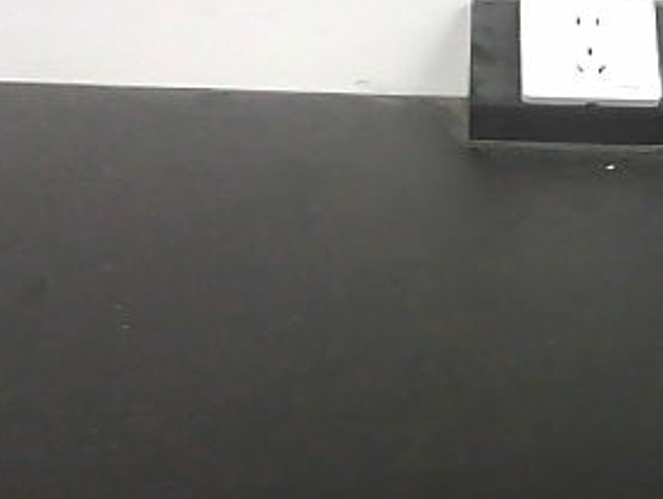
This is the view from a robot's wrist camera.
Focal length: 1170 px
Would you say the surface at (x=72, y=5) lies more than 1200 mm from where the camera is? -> No
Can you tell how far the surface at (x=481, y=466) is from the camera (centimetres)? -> 41.1 cm, roughly.
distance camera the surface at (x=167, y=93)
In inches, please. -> The camera is 31.4 in from the surface at (x=167, y=93).
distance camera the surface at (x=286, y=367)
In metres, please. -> 0.477 m or so.
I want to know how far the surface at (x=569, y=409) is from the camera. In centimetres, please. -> That's 44.2 cm.
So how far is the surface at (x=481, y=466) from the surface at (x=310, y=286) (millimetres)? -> It comes to 157 mm.
